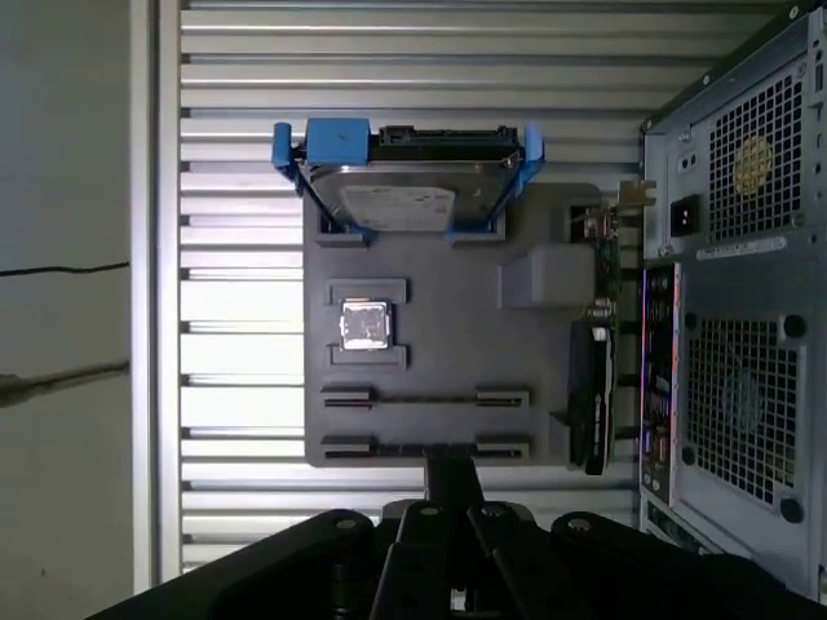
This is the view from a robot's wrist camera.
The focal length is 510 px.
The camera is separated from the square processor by 14.0 inches.
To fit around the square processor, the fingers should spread 1.3 inches.
